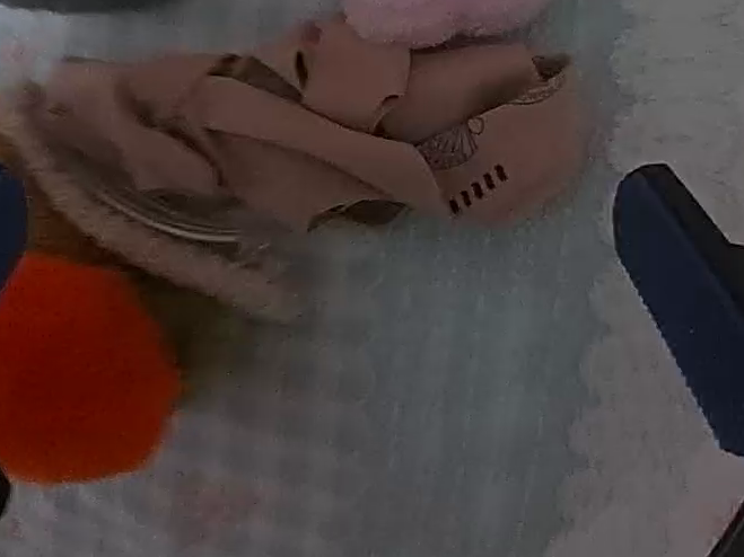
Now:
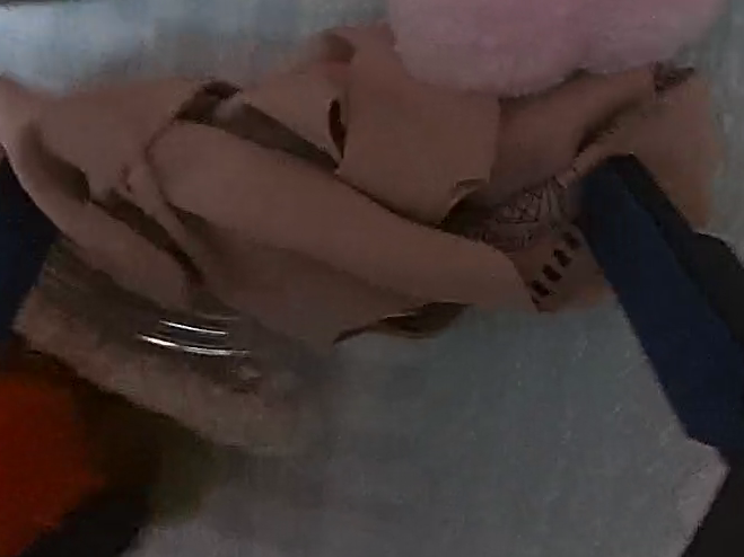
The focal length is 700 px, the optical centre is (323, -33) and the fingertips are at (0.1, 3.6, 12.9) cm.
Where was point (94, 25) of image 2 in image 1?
[143, 28]
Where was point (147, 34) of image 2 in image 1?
[183, 31]
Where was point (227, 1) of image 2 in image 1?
[238, 8]
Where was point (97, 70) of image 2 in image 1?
[148, 59]
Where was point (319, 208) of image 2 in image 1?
[298, 125]
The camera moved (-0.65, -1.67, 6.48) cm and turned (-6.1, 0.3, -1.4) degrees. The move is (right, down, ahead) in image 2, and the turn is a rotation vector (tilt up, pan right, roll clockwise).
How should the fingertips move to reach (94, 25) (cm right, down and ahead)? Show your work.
In image 1: (143, 28)
Lens distortion: small
Without the rotation = (143, 28) rotated by (6.1, -0.3, 1.4) degrees = (139, -51)
Shift in y = -51 - 25 = -76 px
Pixels from centre = -51 - (-33) = -18 px
Depth = (focal length · move down - pixels from centre · move ahead) / shift = (700 · (-1.67) - (-18) · 6.48) / (-76) = (-1169 - (-116.64)) / (-76) = -1052.36 / (-76) = 13.8 cm
Right of the camera ≈ -4.7 cm
Down from the camera ≈ 1.2 cm
From the fingertips = (right, down, depth) - fingertips = (-4.7, 1.2, 13.8) - (0.1, 3.6, 12.9) = (-4.8, -2.4, 0.9) cm
Would closing now pinch that exact spot? no
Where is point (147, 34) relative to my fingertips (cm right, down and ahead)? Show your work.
In image 1: (183, 31)
Lens distortion: small
Without the rotation = (183, 31) rotated by (6.1, -0.3, 1.4) degrees = (179, -47)
Shift in y = -47 - 34 = -81 px
Pixels from centre = -47 - (-33) = -14 px
Depth = (focal length · move down - pixels from centre · move ahead) / shift = (700 · (-1.67) - (-14) · 6.48) / (-81) = (-1169 - (-90.72)) / (-81) = -1078.28 / (-81) = 13.3 cm
Right of the camera = (x - centre x) · depth / focal length = (147 - 323) · 13.3 / 700 = -3.3 cm
Down from the camera = (y - centre y) · depth / focal length = (34 - (-33)) · 13.3 / 700 = 1.3 cm
From the fingertips = (right, down, depth) - fingertips = (-3.3, 1.3, 13.3) - (0.1, 3.6, 12.9) = (-3.4, -2.3, 0.4) cm
Would closing now pinch that exact spot? no
